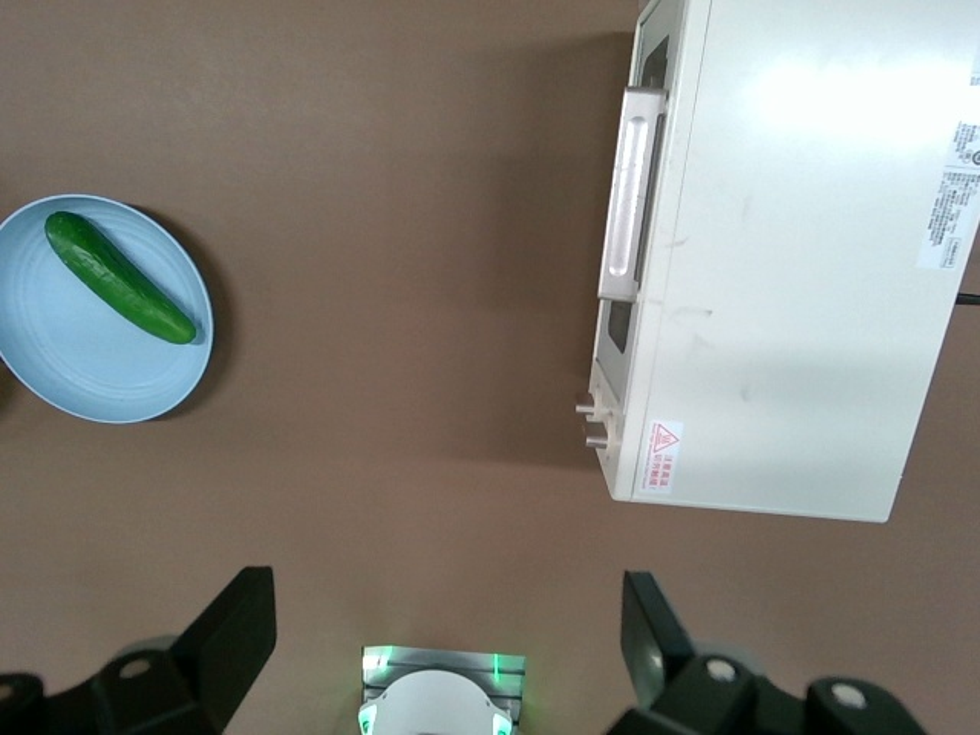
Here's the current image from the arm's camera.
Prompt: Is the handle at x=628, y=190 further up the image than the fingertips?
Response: yes

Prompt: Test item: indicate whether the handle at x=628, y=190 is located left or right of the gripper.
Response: right

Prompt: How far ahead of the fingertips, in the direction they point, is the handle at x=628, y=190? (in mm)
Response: approximately 242 mm

